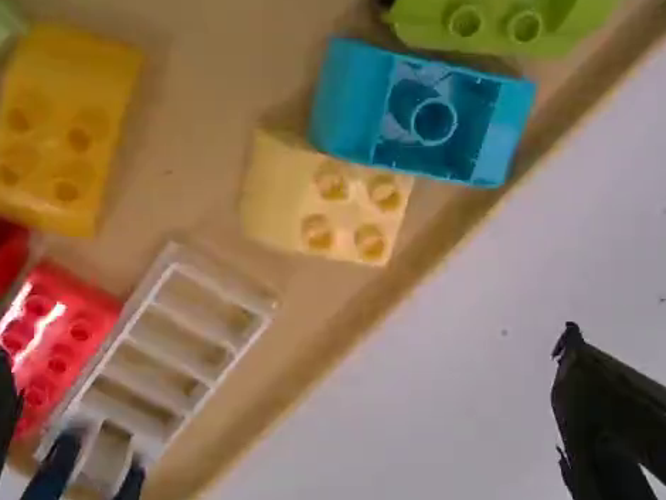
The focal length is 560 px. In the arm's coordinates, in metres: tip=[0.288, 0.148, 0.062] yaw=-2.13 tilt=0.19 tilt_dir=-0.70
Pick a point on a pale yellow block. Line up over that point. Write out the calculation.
Pale yellow block: at (332, 200)
Where the gripper would land: (279, 225)
Gap right in the image ≈ 0.016 m
Gap up in the image ≈ 0.008 m
Image right, in the arm's axes = (cos(yaw), sin(yaw)) = (cos(-2.13), sin(-2.13)) = (-0.531, -0.848)
Image up, in the arm's axes = (-sin(yaw), cos(yaw)) = (0.848, -0.531)
Move = gap right × image right + gap up × image up = 0.016 × (-0.531, -0.848) + 0.008 × (0.848, -0.531) = (-0.002, -0.018) m
Target = tip + move = (0.288, 0.148) + (-0.002, -0.018) = (0.286, 0.130) m
Length of the move = √((-0.002)² + (-0.018)²) = 0.018 m
Lined up already (within 0.02 m)? 0.018 < 0.02, so yes
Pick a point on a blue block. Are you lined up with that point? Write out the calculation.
Blue block: at (420, 111)
Where the gripper would land: (279, 225)
Gap right in the image ≈ 0.040 m
Gap up in the image ≈ 0.034 m
Image right, in the arm's axes = (cos(yaw), sin(yaw)) = (cos(-2.13), sin(-2.13)) = (-0.531, -0.848)
Image up, in the arm's axes = (-sin(yaw), cos(yaw)) = (0.848, -0.531)
Move = gap right × image right + gap up × image up = 0.040 × (-0.531, -0.848) + 0.034 × (0.848, -0.531) = (0.008, -0.052) m
Target = tip + move = (0.288, 0.148) + (0.008, -0.052) = (0.296, 0.096) m
Length of the move = √(0.008² + (-0.052)²) = 0.053 m
Lined up (within 0.02 m)? 0.053 ≥ 0.02, so no
